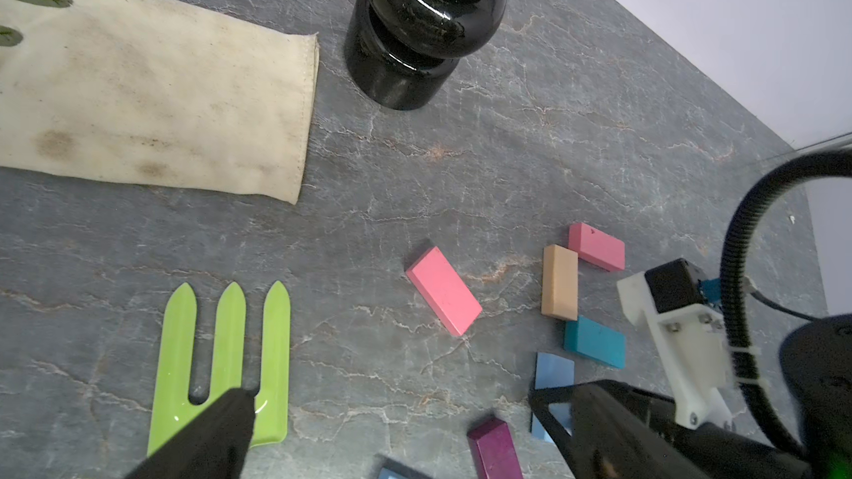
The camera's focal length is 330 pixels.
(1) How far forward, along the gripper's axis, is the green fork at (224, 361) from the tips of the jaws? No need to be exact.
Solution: The forward offset of the green fork at (224, 361) from the gripper's fingertips along the approach axis is 8 cm.
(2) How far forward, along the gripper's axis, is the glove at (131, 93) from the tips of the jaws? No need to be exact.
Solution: The forward offset of the glove at (131, 93) from the gripper's fingertips along the approach axis is 16 cm.
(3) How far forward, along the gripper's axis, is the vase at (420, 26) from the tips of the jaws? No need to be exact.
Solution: The forward offset of the vase at (420, 26) from the gripper's fingertips along the approach axis is 18 cm.
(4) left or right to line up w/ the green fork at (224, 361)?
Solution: With respect to the fingers, the green fork at (224, 361) is located on the left.
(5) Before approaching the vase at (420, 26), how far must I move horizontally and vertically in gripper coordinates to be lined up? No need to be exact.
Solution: The sideways and vertical offset from the gripper's axis to the vase at (420, 26) is 1 cm right and 9 cm up.
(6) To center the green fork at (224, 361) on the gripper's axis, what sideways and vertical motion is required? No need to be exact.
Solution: The in-plane displacement from the gripper axis to the green fork at (224, 361) amounts to 11 cm left and 7 cm down.
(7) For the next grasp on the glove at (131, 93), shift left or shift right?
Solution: Relative to the gripper, the glove at (131, 93) is on the left.
